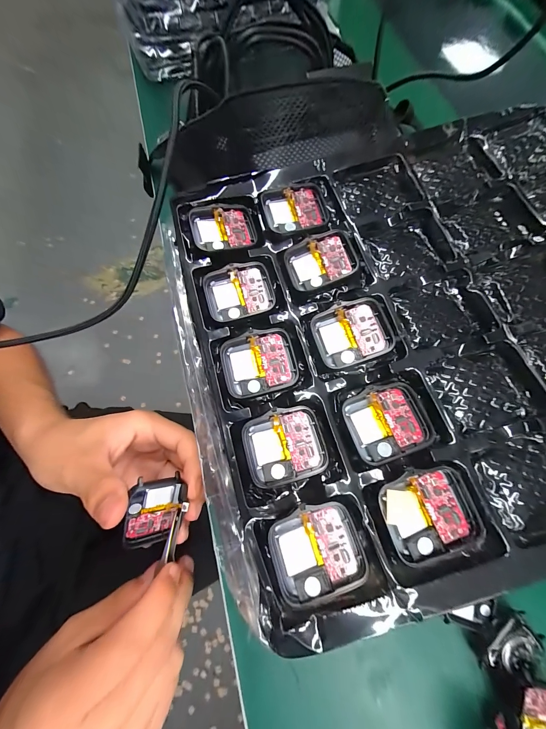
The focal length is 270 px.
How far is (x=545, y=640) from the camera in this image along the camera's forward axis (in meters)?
0.19

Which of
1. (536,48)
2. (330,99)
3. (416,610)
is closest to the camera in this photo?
(416,610)

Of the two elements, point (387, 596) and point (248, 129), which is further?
point (248, 129)

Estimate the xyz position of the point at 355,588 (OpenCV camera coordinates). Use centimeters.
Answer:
(3.8, 10.2, 12.3)

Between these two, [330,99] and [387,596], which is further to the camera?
[330,99]

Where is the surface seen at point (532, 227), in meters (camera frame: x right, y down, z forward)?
(0.173, -0.091, 0.180)

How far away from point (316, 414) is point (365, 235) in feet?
0.42

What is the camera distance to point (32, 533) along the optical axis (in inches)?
11.24

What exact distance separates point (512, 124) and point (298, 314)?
21.6cm

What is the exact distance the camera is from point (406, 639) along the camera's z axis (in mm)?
204

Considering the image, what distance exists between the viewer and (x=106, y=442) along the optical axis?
0.20 metres

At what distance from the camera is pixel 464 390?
0.497 feet

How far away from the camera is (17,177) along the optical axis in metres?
1.18

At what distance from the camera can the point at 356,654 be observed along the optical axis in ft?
0.66

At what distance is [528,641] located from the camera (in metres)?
0.19

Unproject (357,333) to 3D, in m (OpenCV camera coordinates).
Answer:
(0.050, -0.019, 0.161)

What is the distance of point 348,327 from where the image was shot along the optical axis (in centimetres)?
16.3

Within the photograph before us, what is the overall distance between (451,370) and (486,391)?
2.0cm

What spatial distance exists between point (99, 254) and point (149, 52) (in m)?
1.20

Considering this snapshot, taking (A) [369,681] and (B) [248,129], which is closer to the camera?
(A) [369,681]

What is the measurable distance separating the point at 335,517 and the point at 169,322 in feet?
3.49

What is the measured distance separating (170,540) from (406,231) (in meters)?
0.27

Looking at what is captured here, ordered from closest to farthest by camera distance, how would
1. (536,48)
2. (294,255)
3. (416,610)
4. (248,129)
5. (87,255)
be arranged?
(416,610)
(294,255)
(248,129)
(536,48)
(87,255)
